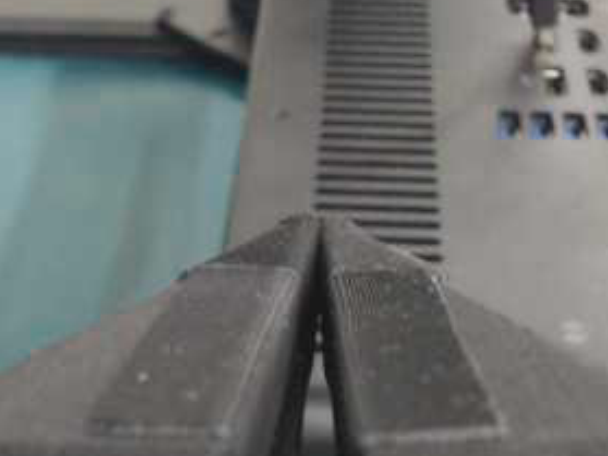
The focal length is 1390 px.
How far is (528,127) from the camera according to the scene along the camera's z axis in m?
0.358

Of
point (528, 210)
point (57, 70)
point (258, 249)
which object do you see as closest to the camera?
point (258, 249)

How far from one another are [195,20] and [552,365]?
67.7 cm

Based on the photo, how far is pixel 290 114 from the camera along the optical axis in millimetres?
368

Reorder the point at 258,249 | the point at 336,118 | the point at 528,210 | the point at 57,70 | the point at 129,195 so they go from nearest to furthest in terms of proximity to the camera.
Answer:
1. the point at 258,249
2. the point at 528,210
3. the point at 336,118
4. the point at 129,195
5. the point at 57,70

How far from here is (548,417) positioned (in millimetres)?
71

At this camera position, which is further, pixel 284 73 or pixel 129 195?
pixel 129 195

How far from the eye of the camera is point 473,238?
316 millimetres

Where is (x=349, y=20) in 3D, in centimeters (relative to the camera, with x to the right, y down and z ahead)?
(1.4, -6.2, 41.4)

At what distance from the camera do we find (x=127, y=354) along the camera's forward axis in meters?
0.084

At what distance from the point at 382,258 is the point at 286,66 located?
283 millimetres

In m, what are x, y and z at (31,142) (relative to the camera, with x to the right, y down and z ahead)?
(-0.133, -0.042, 0.680)

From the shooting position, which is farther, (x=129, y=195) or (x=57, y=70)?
(x=57, y=70)

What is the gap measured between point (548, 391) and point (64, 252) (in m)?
0.539

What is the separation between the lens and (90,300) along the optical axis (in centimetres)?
57.4

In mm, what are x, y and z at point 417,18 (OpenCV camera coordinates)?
(34, -63, 414)

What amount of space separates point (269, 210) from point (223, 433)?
260 mm

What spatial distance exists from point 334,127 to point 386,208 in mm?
40

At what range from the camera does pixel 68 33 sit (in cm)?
75.4

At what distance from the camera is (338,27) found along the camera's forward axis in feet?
1.346

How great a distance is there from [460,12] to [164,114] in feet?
1.002

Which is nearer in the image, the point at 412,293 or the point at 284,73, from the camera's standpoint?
the point at 412,293

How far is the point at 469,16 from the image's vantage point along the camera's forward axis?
1.356ft
